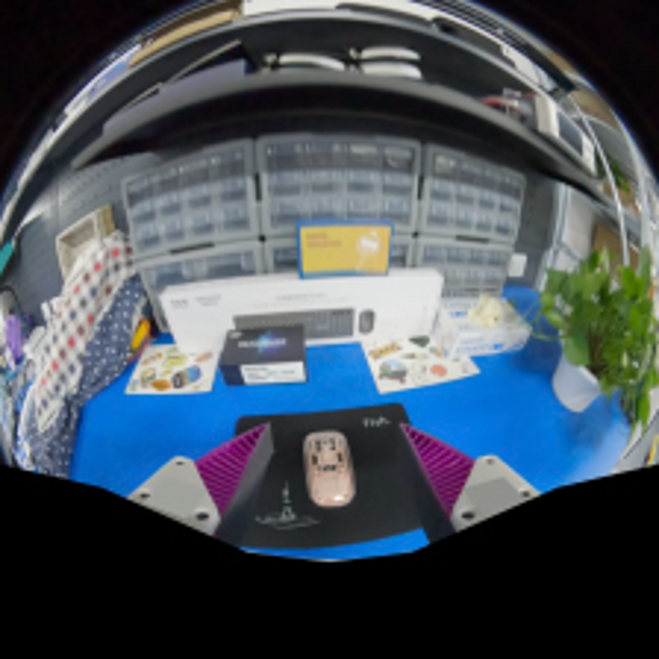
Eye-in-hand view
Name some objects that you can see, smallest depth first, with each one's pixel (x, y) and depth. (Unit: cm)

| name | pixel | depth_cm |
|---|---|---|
| black mouse pad | [283, 516] | 24.5 |
| pink computer mouse | [330, 478] | 27.1 |
| clear plastic drawer cabinet | [207, 195] | 37.6 |
| clear plastic drawer cabinet | [330, 177] | 38.7 |
| yellow box | [325, 248] | 39.6 |
| black box | [275, 354] | 41.4 |
| clear plastic drawer cabinet | [463, 195] | 41.6 |
| white tissue box | [460, 336] | 43.7 |
| sticker sheet | [163, 369] | 44.7 |
| clear plastic drawer cabinet | [245, 257] | 45.3 |
| clear plastic drawer cabinet | [280, 254] | 45.9 |
| sticker sheet | [395, 363] | 46.4 |
| white keyboard box | [333, 310] | 46.4 |
| clear plastic drawer cabinet | [469, 269] | 52.3 |

